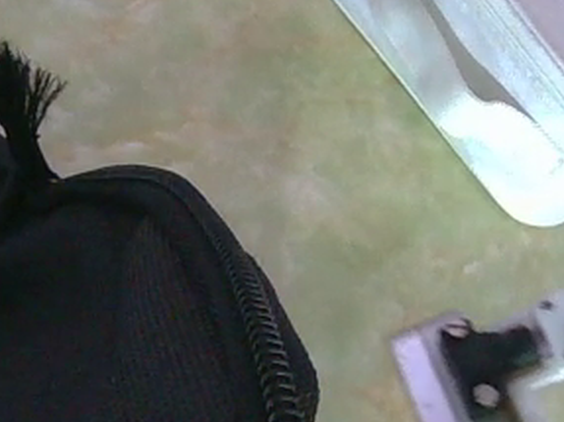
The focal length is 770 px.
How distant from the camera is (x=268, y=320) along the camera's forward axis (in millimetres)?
100

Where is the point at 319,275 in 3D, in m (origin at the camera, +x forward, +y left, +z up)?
(0.387, -0.019, -0.033)

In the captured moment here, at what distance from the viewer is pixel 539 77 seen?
40.4 centimetres

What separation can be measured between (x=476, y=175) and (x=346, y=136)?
89 millimetres

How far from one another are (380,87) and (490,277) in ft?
0.426

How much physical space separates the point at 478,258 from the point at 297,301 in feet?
0.417

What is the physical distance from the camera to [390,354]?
38.6cm

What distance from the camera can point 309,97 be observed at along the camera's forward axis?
1.430ft

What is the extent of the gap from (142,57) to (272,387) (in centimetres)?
32.5

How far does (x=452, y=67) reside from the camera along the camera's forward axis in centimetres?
42.4

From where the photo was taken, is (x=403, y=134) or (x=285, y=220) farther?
(x=403, y=134)

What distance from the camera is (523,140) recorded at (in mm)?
427

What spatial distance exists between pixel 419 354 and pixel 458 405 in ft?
0.054

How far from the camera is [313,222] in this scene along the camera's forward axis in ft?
1.310

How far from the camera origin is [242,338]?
0.327 ft

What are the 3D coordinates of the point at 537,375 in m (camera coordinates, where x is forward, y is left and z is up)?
(0.192, -0.064, -0.041)

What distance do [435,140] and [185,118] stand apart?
161mm

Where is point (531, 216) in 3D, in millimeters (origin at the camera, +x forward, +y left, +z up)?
(464, -150, -4)

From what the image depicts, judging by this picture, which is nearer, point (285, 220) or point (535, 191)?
point (285, 220)

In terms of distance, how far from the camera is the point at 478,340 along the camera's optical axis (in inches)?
7.76
